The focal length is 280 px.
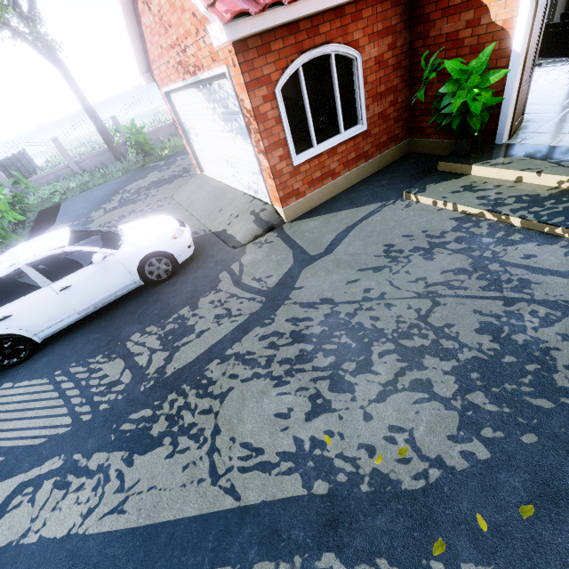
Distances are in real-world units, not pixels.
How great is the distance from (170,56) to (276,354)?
7302 mm

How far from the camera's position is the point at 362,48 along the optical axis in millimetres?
5398

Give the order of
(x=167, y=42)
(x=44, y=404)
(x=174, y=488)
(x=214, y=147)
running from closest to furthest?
(x=174, y=488) < (x=44, y=404) < (x=167, y=42) < (x=214, y=147)

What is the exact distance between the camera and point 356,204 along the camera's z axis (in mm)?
5977

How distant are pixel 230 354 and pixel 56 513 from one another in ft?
7.56

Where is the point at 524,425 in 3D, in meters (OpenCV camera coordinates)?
(2.00, 1.17, 2.37)

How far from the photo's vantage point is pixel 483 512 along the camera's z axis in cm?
205

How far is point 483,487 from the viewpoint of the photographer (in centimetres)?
215

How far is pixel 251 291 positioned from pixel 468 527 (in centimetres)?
367

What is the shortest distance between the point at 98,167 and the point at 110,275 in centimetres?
1570

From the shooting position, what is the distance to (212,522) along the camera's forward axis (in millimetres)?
2459

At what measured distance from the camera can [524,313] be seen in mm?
3123

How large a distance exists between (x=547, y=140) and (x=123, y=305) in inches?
331

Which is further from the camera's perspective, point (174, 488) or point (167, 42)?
point (167, 42)

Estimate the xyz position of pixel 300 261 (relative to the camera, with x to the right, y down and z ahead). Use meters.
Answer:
(0.27, -0.40, 4.99)

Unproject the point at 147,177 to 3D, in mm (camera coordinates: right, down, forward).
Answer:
(-6529, -5092, 13523)

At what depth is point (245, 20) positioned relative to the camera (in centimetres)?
383

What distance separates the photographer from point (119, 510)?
274cm

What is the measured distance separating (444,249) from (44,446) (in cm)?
596

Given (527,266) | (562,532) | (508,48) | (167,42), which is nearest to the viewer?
(562,532)

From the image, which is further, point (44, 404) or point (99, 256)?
point (99, 256)

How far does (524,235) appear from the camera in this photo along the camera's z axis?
13.1 ft
